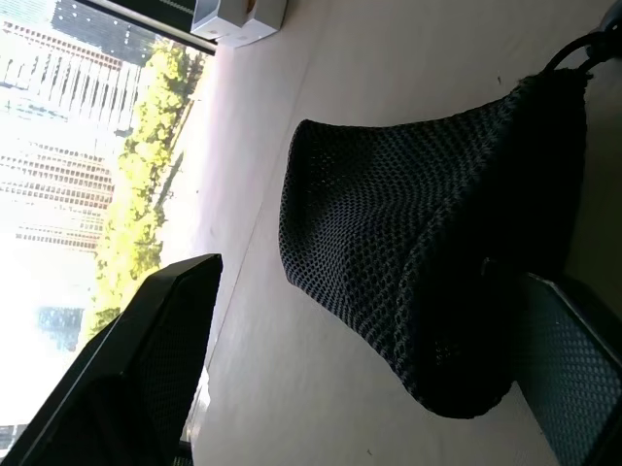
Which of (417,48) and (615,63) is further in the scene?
(417,48)

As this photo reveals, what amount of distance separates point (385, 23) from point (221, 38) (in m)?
0.349

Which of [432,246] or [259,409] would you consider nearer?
[432,246]

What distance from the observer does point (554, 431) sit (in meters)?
0.070

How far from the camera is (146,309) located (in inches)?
2.64

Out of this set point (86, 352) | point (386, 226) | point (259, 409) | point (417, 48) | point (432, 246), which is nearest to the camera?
point (86, 352)

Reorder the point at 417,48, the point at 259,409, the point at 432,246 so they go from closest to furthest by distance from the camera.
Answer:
1. the point at 432,246
2. the point at 417,48
3. the point at 259,409

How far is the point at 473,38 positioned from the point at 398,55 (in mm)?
45

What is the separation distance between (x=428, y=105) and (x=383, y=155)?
38 mm

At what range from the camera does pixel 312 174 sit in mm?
192

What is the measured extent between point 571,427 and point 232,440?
0.855 ft

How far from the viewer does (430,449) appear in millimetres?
122

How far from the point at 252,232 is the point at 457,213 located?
0.236 metres

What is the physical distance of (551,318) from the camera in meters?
0.071

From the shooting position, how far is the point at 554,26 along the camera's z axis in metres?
0.115

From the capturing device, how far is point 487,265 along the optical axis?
0.089m

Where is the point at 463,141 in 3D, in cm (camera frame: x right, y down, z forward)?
(4.3, -2.7, 10.9)

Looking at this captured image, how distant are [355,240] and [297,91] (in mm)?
193

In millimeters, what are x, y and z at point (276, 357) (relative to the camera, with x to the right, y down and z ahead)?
(-21, 76, 236)

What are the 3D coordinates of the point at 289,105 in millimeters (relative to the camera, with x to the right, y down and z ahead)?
(-17, -99, 292)

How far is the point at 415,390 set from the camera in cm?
8.8

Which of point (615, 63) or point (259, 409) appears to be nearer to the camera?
point (615, 63)

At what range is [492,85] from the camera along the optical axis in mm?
134
